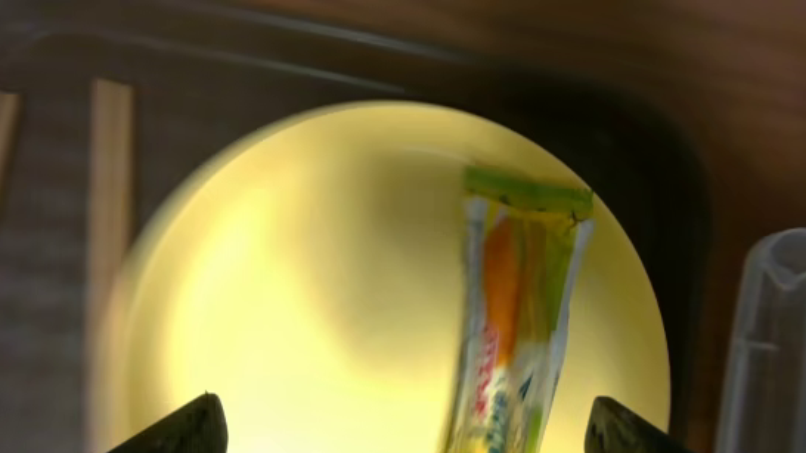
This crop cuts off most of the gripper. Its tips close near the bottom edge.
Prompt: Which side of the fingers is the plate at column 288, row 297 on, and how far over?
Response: left by 0.042m

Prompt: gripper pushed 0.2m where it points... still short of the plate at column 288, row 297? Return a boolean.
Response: false

